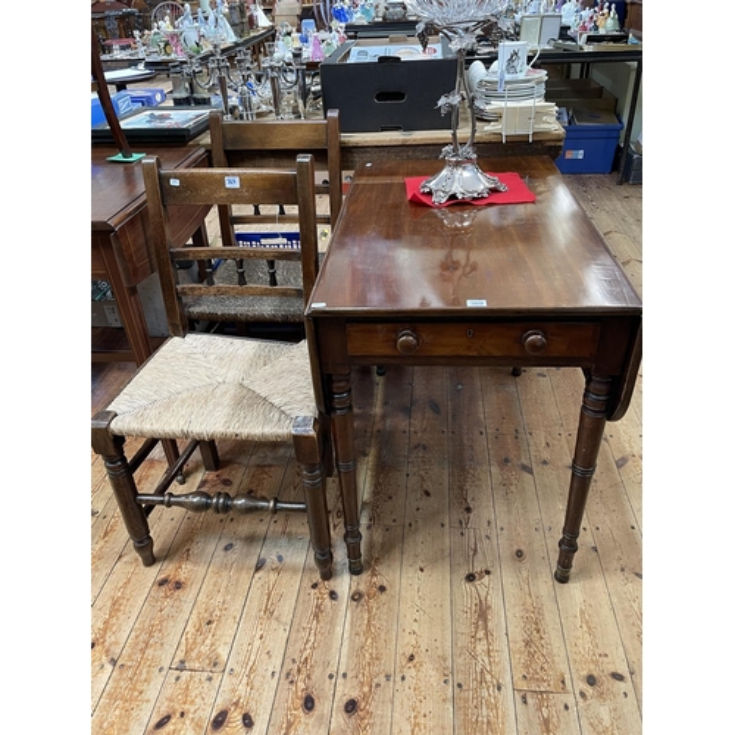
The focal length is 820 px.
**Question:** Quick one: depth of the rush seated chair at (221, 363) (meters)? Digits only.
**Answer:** 2.015

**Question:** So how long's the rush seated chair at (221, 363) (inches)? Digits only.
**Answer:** 37.1

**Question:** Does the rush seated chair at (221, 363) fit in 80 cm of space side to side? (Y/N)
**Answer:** Y

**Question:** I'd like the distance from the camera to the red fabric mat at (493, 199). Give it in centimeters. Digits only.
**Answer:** 199.9

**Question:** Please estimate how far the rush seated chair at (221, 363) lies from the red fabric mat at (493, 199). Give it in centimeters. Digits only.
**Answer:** 77.7

